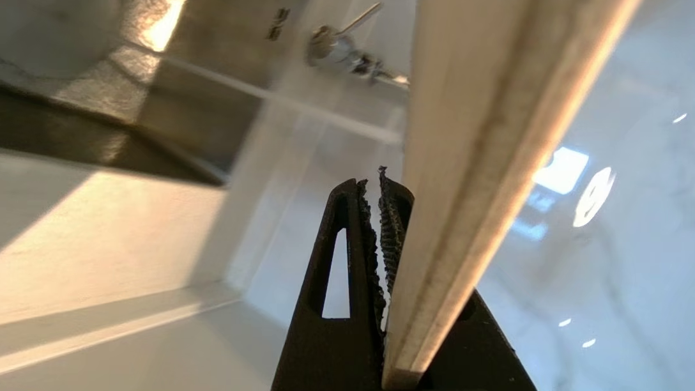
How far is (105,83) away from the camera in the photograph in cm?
57.7

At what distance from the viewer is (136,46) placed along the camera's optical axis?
0.60m

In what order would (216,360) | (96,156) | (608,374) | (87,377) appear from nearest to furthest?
(87,377) → (96,156) → (216,360) → (608,374)

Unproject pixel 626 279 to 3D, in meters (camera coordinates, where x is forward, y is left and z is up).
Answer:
(0.577, -0.388, -0.117)

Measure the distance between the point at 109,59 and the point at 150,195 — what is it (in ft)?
0.80

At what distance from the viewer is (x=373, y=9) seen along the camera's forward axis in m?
0.70

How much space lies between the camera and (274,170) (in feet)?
2.28

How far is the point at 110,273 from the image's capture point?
17.90 inches

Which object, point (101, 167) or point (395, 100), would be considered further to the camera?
point (395, 100)

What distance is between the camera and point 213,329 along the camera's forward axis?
1.834ft

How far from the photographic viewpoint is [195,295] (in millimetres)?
598

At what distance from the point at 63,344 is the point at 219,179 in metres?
0.29

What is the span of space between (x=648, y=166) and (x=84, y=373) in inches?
29.10

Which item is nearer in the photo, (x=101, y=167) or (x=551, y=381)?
(x=101, y=167)

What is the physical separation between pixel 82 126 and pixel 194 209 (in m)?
0.17

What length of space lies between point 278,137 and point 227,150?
0.291ft

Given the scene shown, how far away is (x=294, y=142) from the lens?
69.7 centimetres

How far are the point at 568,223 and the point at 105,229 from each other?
1.975ft

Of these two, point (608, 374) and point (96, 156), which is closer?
point (96, 156)

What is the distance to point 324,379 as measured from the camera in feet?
0.24

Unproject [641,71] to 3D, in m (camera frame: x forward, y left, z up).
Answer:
(0.622, -0.433, 0.182)

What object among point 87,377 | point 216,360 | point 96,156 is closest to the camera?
point 87,377

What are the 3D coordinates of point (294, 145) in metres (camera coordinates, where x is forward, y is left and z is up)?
(0.698, 0.089, 0.082)
